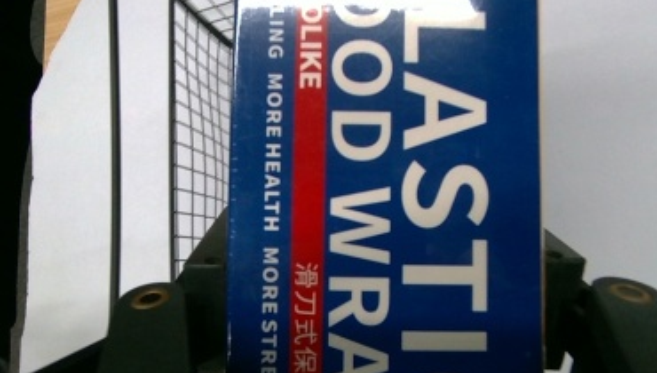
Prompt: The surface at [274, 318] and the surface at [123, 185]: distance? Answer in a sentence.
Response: It comes to 302 millimeters.

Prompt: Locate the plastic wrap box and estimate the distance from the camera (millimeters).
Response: [384, 160], 62 millimeters

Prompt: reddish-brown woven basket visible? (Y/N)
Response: N.

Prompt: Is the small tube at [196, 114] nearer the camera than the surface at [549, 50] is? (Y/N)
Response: I can't spot any small tube.

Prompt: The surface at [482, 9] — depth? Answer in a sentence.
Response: I'd estimate 63 millimeters.

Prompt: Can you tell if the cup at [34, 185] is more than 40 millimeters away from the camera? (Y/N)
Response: I don't see any cup in this image.

